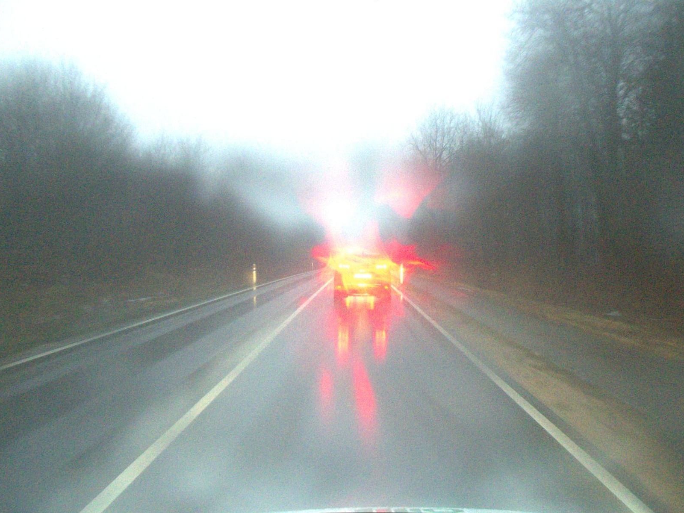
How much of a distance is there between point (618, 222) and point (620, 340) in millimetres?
12221

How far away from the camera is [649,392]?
7.96m

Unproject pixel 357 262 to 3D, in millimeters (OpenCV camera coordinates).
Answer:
(443, 175, 19859)

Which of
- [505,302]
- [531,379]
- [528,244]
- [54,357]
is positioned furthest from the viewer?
[528,244]

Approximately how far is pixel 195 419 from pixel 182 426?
0.26 metres

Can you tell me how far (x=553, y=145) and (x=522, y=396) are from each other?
20.7 metres

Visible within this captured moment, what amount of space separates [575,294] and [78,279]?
19697 millimetres

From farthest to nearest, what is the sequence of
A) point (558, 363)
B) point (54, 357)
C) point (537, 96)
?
point (537, 96) > point (54, 357) > point (558, 363)

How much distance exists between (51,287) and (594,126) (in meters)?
18.9

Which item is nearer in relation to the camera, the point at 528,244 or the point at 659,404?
the point at 659,404

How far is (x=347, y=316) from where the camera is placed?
19778 millimetres

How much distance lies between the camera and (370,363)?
19.7m

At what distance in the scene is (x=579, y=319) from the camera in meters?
18.5

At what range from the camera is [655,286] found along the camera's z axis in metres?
21.4

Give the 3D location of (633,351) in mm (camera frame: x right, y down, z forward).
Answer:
(5518, 1713, 12845)

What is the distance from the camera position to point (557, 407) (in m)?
7.20

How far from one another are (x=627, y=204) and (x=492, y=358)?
553 inches

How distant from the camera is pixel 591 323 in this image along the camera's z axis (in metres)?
17.5

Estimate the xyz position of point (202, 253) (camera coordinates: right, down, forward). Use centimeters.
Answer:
(-936, -20, 4704)

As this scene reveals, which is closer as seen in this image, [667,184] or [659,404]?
[659,404]

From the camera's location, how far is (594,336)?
14773mm

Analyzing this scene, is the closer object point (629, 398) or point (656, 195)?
point (629, 398)

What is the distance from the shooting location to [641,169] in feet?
69.3
